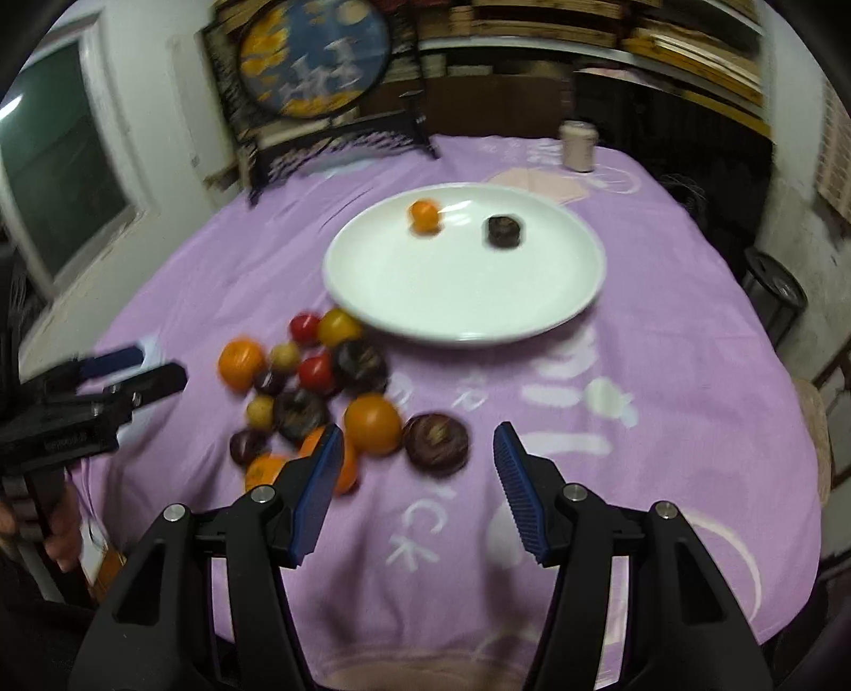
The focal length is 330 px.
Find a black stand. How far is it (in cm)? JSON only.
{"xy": [319, 80], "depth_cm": 44.2}
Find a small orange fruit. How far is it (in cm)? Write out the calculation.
Pixel: (424, 216)
Edge pixels: (409, 220), (441, 215)
Size in the image = √((441 − 409)² + (220 − 215)²) = 32 px
True size ≈ 3.4 cm
Distance = focal length × true size ÷ size in the image = 330 × 3.4 ÷ 32 = 35.1 cm
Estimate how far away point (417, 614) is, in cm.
12.4
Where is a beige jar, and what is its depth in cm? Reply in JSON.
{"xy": [578, 146], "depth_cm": 43.7}
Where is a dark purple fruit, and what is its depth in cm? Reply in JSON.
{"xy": [502, 232], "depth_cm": 30.0}
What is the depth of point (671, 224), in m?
0.32
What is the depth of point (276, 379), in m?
0.22
